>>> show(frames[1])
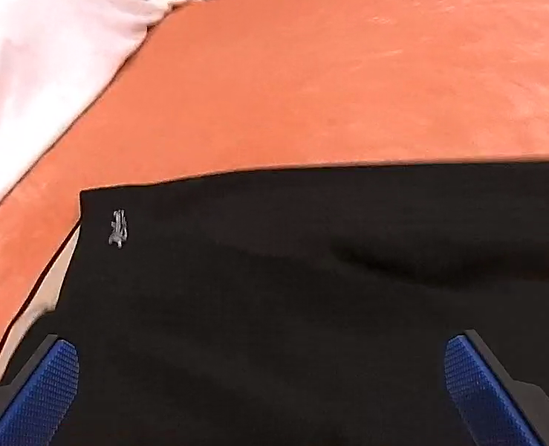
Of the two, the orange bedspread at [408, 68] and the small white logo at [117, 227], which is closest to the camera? the small white logo
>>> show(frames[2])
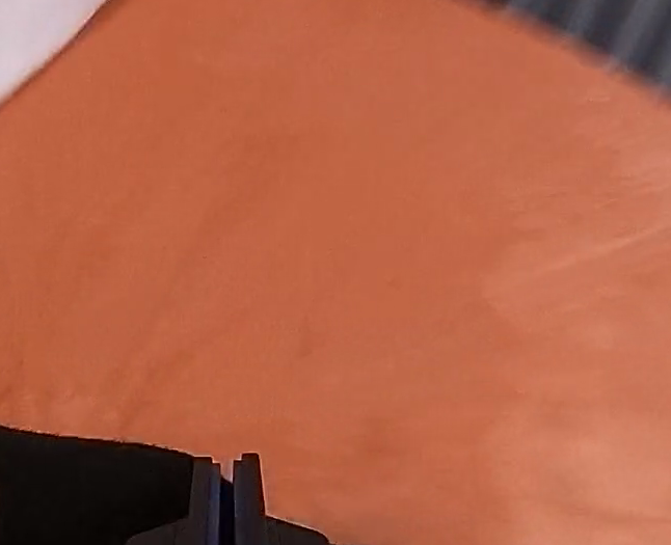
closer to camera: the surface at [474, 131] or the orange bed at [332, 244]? the orange bed at [332, 244]
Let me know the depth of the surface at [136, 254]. around 31.9cm
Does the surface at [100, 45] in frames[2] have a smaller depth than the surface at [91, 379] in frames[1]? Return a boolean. false
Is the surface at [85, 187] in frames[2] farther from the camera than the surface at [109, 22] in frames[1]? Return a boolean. false
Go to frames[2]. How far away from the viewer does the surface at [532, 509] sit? around 28.3cm
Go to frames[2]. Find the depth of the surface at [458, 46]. around 83.6cm
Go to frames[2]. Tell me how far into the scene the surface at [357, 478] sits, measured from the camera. around 26.3cm
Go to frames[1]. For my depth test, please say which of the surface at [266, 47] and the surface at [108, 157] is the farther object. the surface at [266, 47]
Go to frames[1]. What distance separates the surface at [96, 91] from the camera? around 75.3cm
